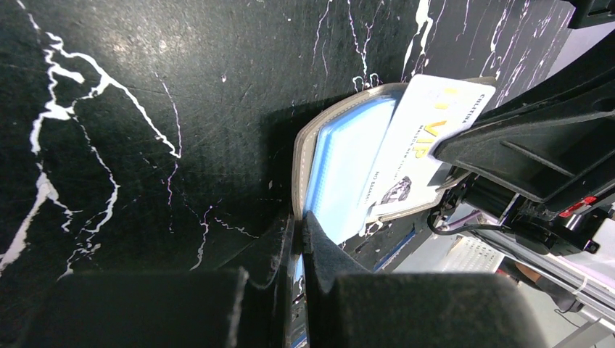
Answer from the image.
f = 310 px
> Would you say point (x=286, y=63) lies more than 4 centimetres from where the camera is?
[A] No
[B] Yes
B
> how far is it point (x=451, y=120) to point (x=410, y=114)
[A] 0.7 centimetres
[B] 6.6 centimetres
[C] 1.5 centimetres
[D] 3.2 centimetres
D
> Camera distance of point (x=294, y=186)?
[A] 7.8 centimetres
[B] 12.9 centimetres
B
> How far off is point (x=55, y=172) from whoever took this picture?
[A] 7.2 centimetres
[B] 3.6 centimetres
A
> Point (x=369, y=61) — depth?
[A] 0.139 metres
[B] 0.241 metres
A
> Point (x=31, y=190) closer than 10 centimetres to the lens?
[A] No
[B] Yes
B
